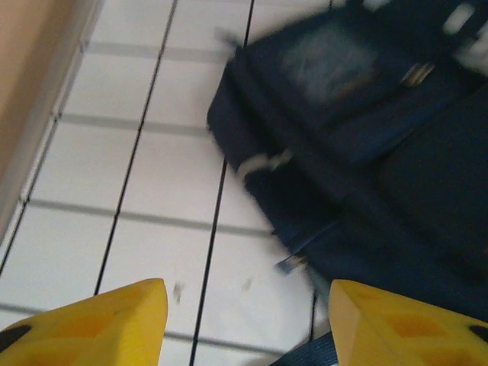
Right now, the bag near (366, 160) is 17.5 cm from the gripper tips.
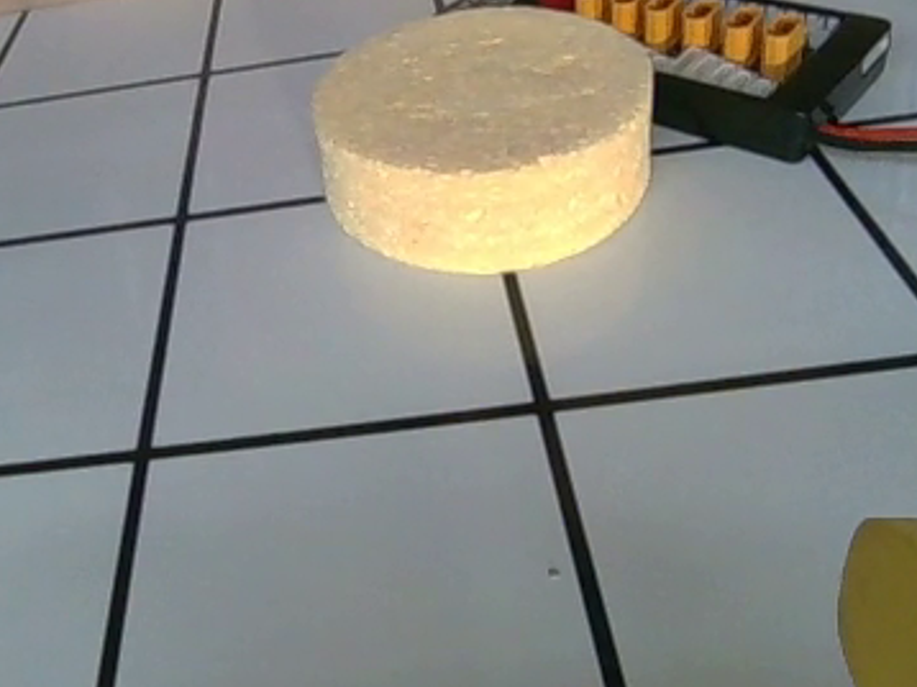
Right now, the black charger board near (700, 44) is 28.8 cm from the gripper tips.
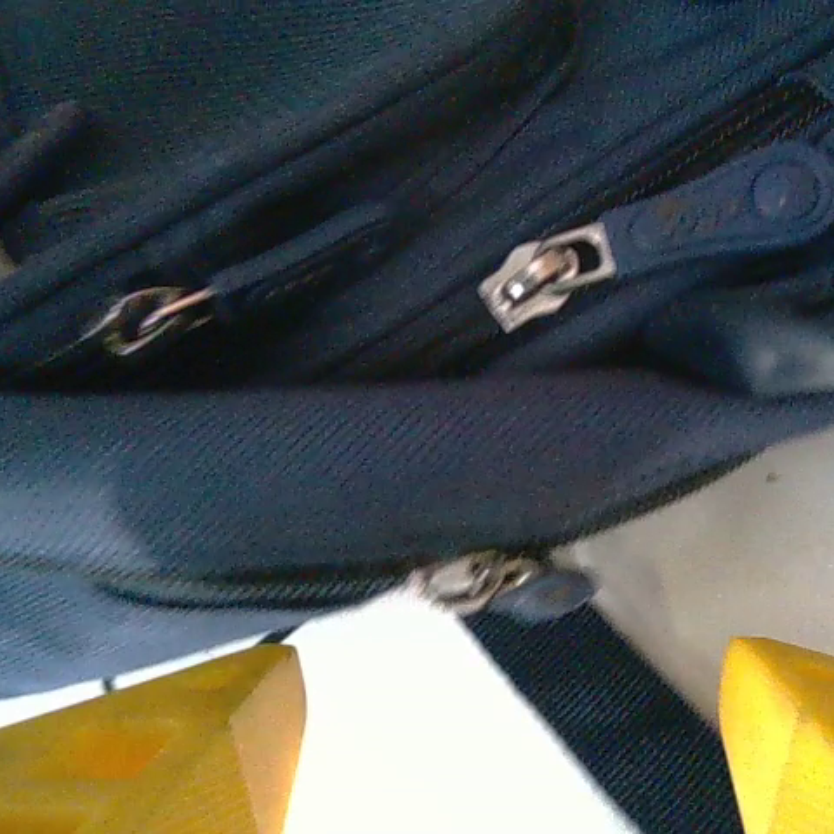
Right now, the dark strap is 5.1 cm from the gripper tips.
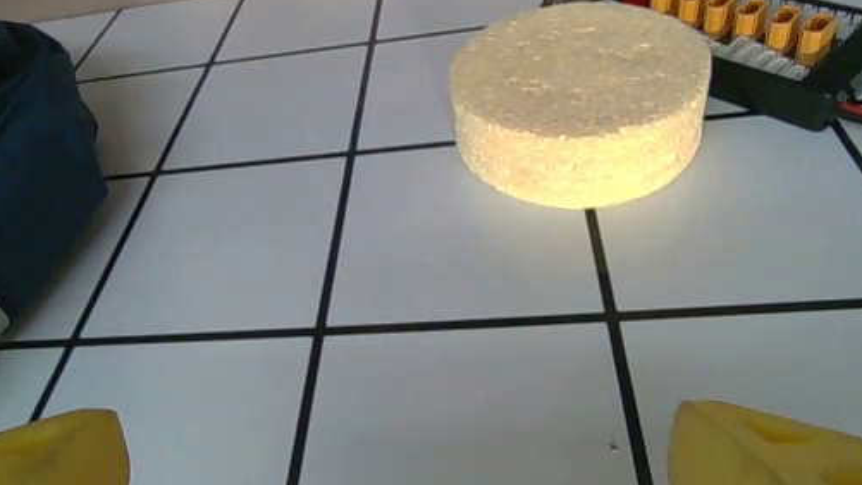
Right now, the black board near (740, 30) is 27.6 cm from the gripper tips.
